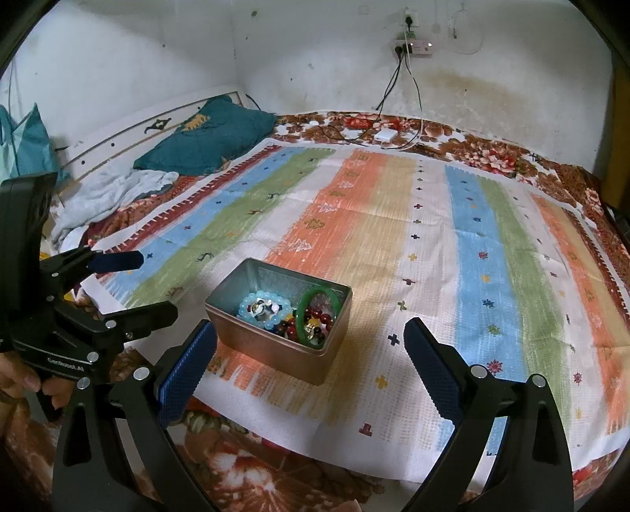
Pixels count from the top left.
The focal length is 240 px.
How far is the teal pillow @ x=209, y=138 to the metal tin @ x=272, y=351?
0.861 m
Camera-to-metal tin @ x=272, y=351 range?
0.226 m
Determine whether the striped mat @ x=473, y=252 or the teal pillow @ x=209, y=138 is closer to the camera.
the striped mat
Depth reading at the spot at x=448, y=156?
0.759 m
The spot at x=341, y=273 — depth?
0.368 m
